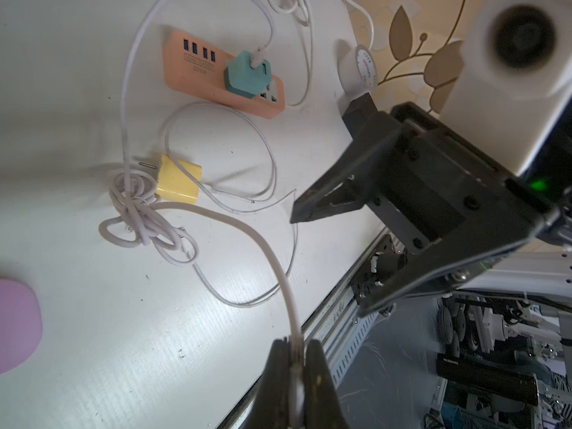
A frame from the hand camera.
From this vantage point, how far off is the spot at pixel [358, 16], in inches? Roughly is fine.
23 in
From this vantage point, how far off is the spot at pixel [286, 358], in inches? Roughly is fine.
3 in
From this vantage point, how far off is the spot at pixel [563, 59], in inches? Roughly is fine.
3 in
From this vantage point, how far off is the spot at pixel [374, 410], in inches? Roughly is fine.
19 in
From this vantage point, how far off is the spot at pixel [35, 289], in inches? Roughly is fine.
8 in
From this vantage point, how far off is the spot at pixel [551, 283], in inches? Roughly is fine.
13 in
